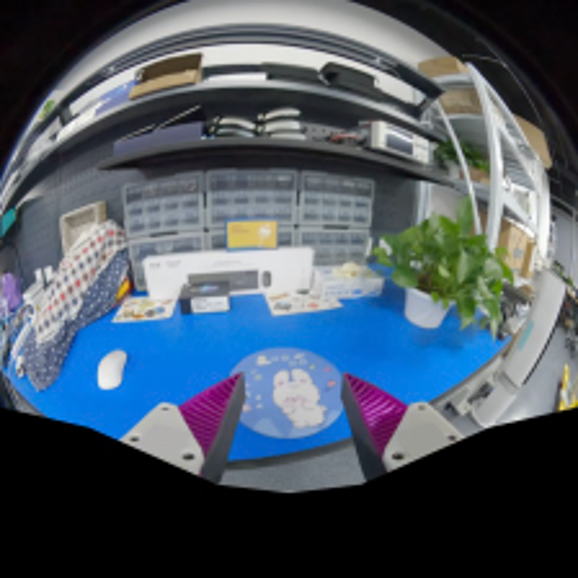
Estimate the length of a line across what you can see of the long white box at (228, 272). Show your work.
Real span ≈ 13.6 cm
Opposite edges: (227, 250), (230, 294)
Span in the image = √((230 − 227)² + (294 − 250)²) = 44 px
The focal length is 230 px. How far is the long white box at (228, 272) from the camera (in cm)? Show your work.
Distance from the camera = focal length × real span / span in the image = 230 × 13.6 / 44 = 71.1 cm
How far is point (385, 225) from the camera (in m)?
0.954
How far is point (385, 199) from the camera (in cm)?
89.8
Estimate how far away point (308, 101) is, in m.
0.525
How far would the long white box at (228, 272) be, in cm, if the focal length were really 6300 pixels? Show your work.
Distance from the camera = focal length × real span / span in the image = 6300 × 13.6 / 44 = 1947.3 cm
